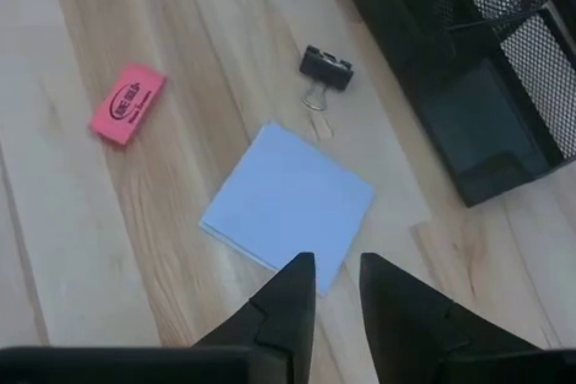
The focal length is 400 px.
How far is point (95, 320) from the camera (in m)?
0.184
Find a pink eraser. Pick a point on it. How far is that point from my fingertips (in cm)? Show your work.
Where the fingertips would meet: pixel (339, 265), depth ≈ 10.9 cm
Pink eraser: pixel (120, 112), depth ≈ 20.9 cm
Ahead = object depth - fingertip depth = 20.9 - 10.9 = 10.0 cm
Right of the fingertips ≈ -10.5 cm
Down from the fingertips ≈ -6.3 cm
Straight-line distance = √(ahead² + right² + down²) = √(10.0² + (-10.5)² + (-6.3)²) = 15.8 cm
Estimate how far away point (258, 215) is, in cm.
21.6
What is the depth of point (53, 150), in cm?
20.0
